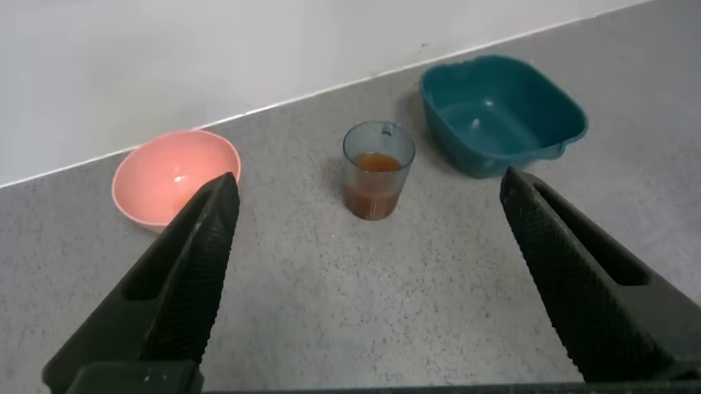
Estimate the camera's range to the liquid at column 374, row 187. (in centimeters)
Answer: 41
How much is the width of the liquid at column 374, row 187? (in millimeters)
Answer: 63
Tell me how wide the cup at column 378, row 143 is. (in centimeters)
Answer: 8
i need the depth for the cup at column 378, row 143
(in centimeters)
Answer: 45
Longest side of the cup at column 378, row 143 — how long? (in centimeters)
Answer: 13
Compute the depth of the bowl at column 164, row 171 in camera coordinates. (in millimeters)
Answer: 469
